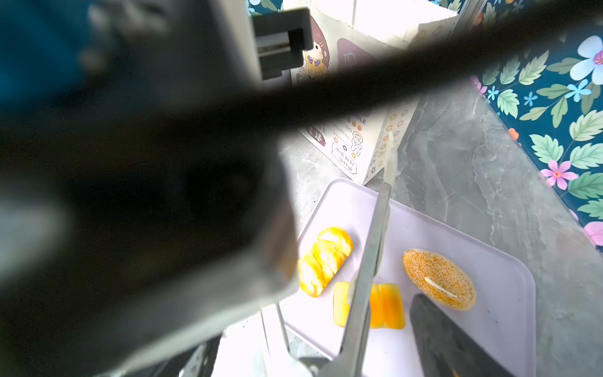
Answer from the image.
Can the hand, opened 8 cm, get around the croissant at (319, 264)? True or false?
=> True
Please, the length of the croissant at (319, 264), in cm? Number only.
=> 10.8
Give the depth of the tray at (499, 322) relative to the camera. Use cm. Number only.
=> 32.7
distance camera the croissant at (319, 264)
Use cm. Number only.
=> 32.7
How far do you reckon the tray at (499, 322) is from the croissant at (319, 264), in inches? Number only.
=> 11.4
